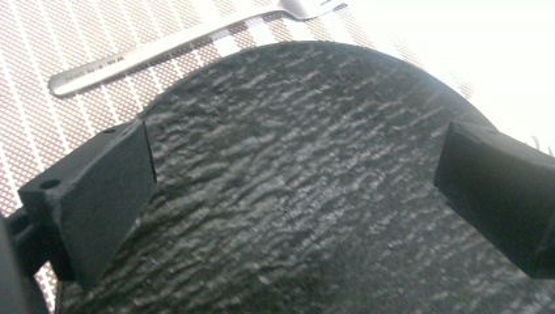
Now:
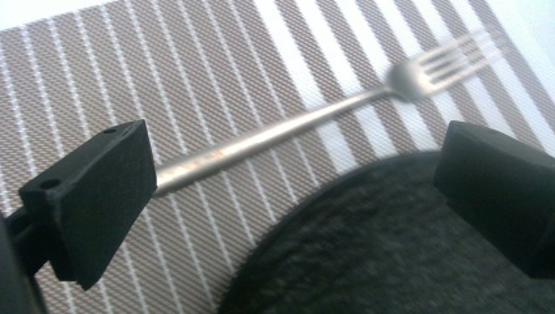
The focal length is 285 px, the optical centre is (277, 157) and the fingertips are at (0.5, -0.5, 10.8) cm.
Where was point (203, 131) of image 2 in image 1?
[107, 39]
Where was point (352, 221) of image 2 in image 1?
[232, 99]
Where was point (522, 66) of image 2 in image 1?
out of view
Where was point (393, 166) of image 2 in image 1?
[266, 51]
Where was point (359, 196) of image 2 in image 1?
[236, 78]
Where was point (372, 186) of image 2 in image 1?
[248, 69]
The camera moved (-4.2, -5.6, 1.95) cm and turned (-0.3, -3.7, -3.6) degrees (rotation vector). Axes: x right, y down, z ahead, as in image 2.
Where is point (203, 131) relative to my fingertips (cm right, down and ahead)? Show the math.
In image 1: (107, 39)
Lens distortion: small
Corrected for the turn = (107, 39) rotated by (0.3, 3.7, 3.6) degrees = (138, 32)
Parallax in y = 32 - 131 = -99 px
Pixels from centre = 32 - 157 = -125 px
Depth = (focal length * move down - pixels from centre * move ahead) / parallax = (285 * (-5.6) - (-125) * 1.95) / (-99) = (-1596 - (-243.75)) / (-99) = -1352.25 / (-99) = 13.7 cm
Right of the camera = (x - centre x) * depth / focal length = (203 - 277) * 13.7 / 285 = -3.6 cm
Down from the camera = (y - centre y) * depth / focal length = (131 - 157) * 13.7 / 285 = -1.2 cm
From the fingertips = (right, down, depth) - fingertips = (-3.6, -1.2, 13.7) - (0.5, -0.5, 10.8) = (-4.1, -0.7, 2.9) cm
Between the fingers? no
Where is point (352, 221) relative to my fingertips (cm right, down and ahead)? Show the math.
In image 1: (232, 99)
Lens distortion: small
Corrected for the turn = (232, 99) rotated by (0.3, 3.7, 3.6) degrees = (254, 96)
Parallax in y = 96 - 221 = -125 px
Pixels from centre = 96 - 157 = -61 px
Depth = (focal length * move down - pixels from centre * move ahead) / parallax = (285 * (-5.6) - (-61) * 1.95) / (-125) = (-1596 - (-118.95)) / (-125) = -1477.05 / (-125) = 11.8 cm
Right of the camera = (x - centre x) * depth / focal length = (352 - 277) * 11.8 / 285 = 3.1 cm
Down from the camera = (y - centre y) * depth / focal length = (221 - 157) * 11.8 / 285 = 2.6 cm
From the fingertips = (right, down, depth) - fingertips = (3.1, 2.6, 11.8) - (0.5, -0.5, 10.8) = (2.6, 3.1, 1.0) cm
Between the fingers? no
